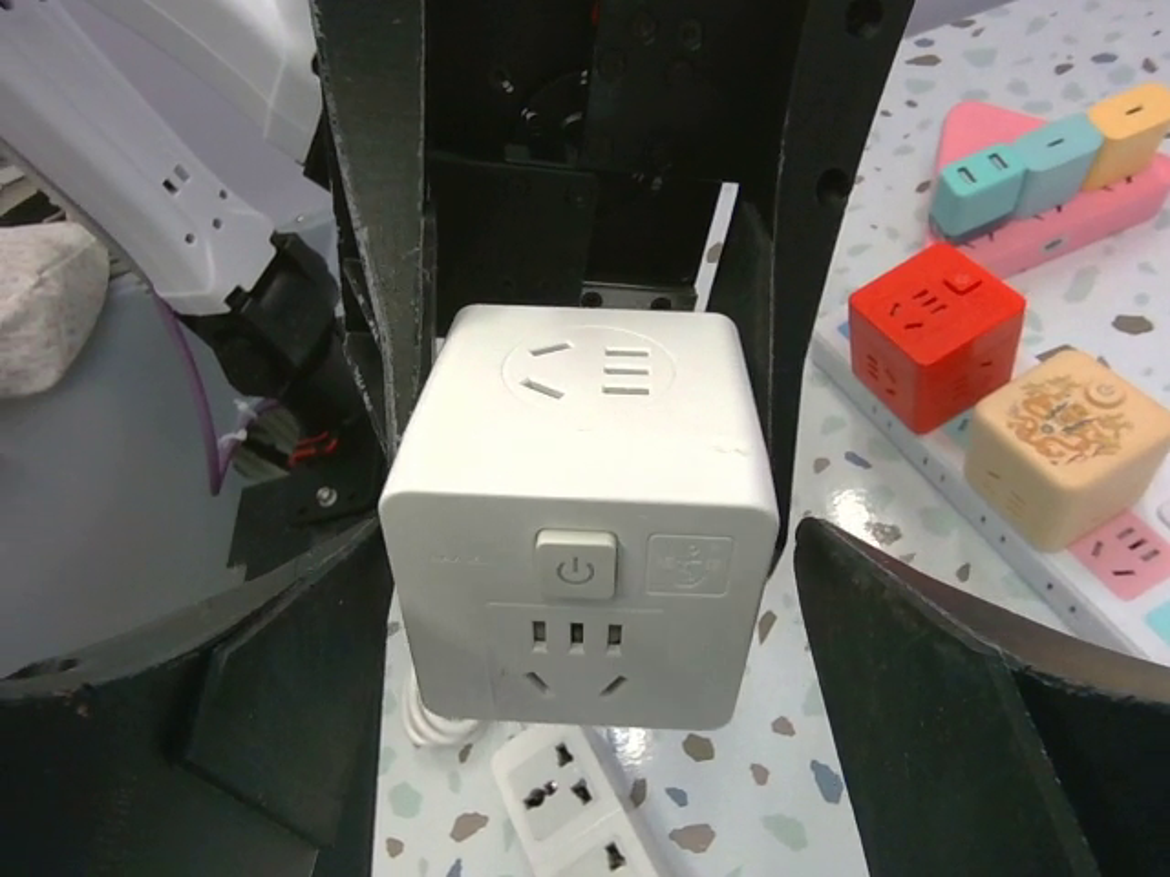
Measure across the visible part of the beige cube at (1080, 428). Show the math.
Real span ~ 7.5 cm
Edge pixels: (1000, 514), (1127, 380)
Span in the image = sqrt((1127 - 1000)**2 + (514 - 380)**2) = 185 px
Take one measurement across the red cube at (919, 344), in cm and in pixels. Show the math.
Real span ~ 8.4 cm
Edge pixels: (863, 382), (1009, 285)
Span in the image = sqrt((1009 - 863)**2 + (382 - 285)**2) = 175 px
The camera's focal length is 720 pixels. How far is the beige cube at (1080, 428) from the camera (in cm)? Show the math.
Depth = focal length * real span / span in the image = 720 * 7.5 / 185 = 29.2 cm
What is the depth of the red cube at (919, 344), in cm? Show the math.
Depth = focal length * real span / span in the image = 720 * 8.4 / 175 = 34.6 cm
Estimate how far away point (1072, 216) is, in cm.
41.5
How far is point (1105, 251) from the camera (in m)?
0.429
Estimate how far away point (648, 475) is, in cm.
10.4
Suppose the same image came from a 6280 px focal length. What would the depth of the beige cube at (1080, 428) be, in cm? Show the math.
Depth = focal length * real span / span in the image = 6280 * 7.5 / 185 = 254.6 cm
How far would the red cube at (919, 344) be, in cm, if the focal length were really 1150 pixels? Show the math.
Depth = focal length * real span / span in the image = 1150 * 8.4 / 175 = 55.2 cm
